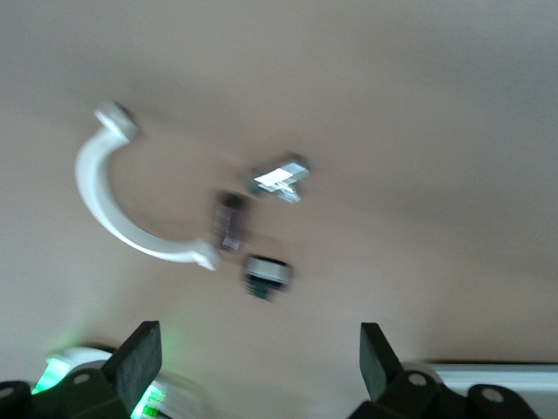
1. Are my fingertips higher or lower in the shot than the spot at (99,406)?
higher
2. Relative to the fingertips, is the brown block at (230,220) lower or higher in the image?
higher
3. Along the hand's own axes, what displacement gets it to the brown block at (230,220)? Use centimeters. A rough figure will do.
left by 4 cm, up by 4 cm, forward by 20 cm
